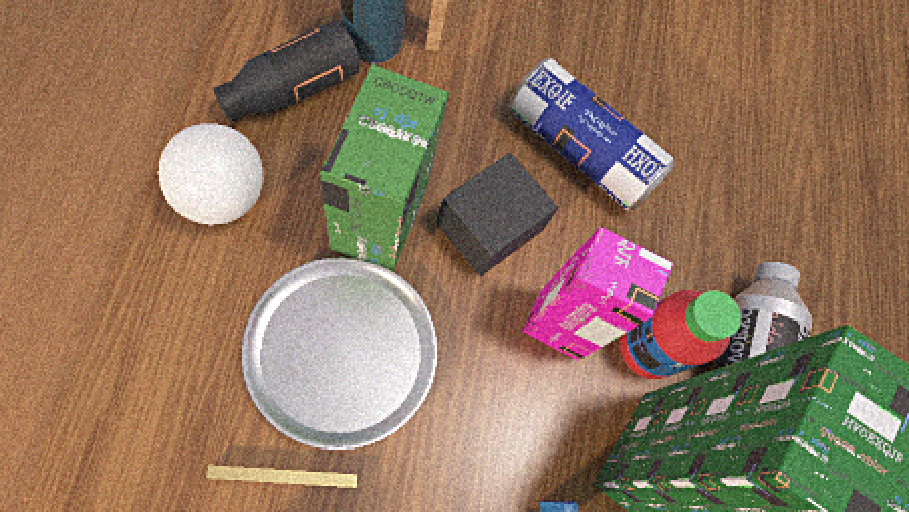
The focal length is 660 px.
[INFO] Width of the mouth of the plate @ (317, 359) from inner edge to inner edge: 13.6 centimeters
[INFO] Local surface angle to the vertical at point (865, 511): 90°
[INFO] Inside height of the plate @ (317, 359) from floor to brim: 0.8 centimeters
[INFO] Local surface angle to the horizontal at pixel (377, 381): 0°
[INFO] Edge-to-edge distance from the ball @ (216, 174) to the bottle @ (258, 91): 1.9 centimeters
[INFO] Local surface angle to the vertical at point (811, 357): 0°
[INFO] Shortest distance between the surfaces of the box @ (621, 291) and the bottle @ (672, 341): 2.1 centimeters
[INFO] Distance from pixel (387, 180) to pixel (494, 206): 11.8 centimeters
